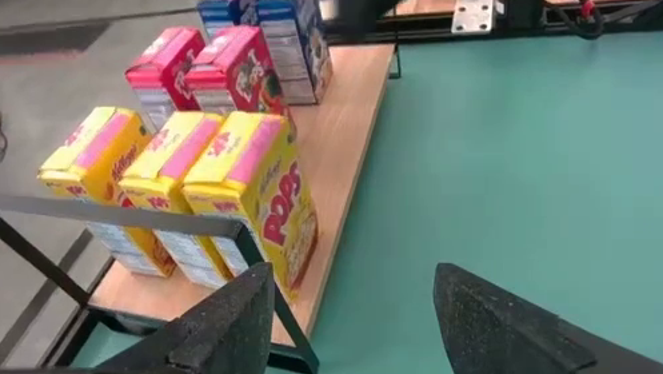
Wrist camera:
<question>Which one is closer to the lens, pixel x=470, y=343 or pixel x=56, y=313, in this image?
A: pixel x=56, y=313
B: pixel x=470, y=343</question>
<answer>B</answer>
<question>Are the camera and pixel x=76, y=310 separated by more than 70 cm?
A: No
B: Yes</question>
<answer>A</answer>
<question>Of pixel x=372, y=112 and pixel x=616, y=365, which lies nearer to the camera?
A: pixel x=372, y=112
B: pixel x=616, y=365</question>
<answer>B</answer>
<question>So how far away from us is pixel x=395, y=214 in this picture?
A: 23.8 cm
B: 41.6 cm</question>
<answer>B</answer>
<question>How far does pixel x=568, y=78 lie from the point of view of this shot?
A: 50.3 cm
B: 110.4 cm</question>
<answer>A</answer>
